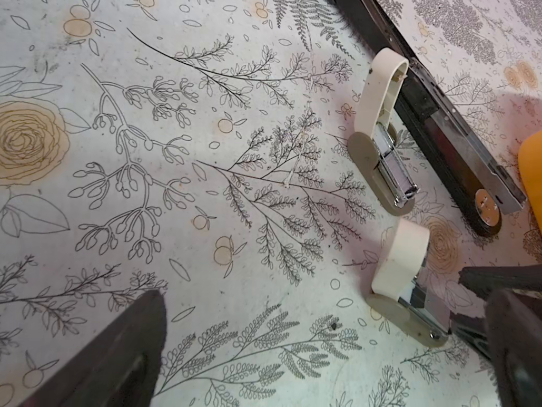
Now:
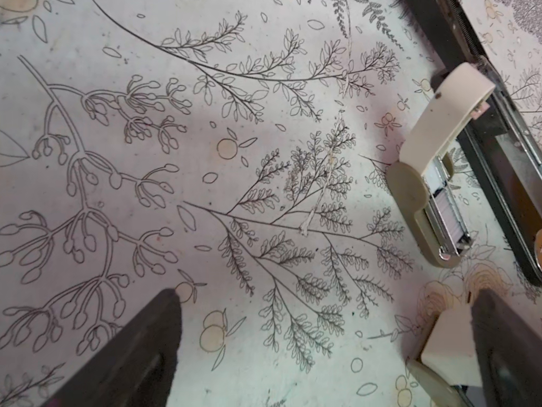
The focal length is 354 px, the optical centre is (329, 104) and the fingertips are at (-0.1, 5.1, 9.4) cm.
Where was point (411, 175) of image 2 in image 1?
[364, 140]
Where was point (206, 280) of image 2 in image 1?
[216, 214]
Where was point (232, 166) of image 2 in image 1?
[230, 138]
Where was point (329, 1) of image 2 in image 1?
[294, 26]
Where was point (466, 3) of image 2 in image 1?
[402, 26]
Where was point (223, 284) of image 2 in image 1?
[228, 218]
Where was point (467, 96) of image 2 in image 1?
[389, 66]
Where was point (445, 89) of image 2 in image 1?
[374, 66]
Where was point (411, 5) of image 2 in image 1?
[357, 27]
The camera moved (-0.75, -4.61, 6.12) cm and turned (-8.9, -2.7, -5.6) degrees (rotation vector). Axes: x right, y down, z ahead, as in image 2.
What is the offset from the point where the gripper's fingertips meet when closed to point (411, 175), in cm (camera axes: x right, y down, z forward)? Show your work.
Match in image 1: (364, 140)
Lens distortion: small
Without the rotation = (364, 140) rotated by (8.9, 2.7, 5.6) degrees = (380, 89)
Disparity in y = 89 - 175 = -86 px
Pixels from centre = 89 - 104 = -15 px
Depth = (focal length * move down - pixels from centre * move ahead) / disparity = (354 * (-4.61) - (-15) * 6.12) / (-86) = (-1631.94 - (-91.8)) / (-86) = -1540.14 / (-86) = 17.9 cm
Right of the camera ~ 4.2 cm
Down from the camera ~ 3.3 cm
From the fingertips = (right, down, depth) - fingertips = (4.2, 3.3, 17.9) - (-0.1, 5.1, 9.4) = (4.3, -1.8, 8.5) cm
Would closing now pinch that exact spot? no
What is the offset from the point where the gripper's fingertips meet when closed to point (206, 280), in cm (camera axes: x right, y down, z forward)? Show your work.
Match in image 1: (216, 214)
Lens distortion: small
Without the rotation = (216, 214) rotated by (8.9, 2.7, 5.6) degrees = (230, 145)
Disparity in y = 145 - 280 = -135 px
Pixels from centre = 145 - 104 = 41 px
Depth = (focal length * move down - pixels from centre * move ahead) / disparity = (354 * (-4.61) - 41 * 6.12) / (-135) = (-1631.94 - 250.92) / (-135) = -1882.86 / (-135) = 13.9 cm
Right of the camera ~ -4.8 cm
Down from the camera ~ 6.4 cm
From the fingertips = (right, down, depth) - fingertips = (-4.8, 6.4, 13.9) - (-0.1, 5.1, 9.4) = (-4.7, 1.3, 4.5) cm
Would closing now pinch that exact spot? no
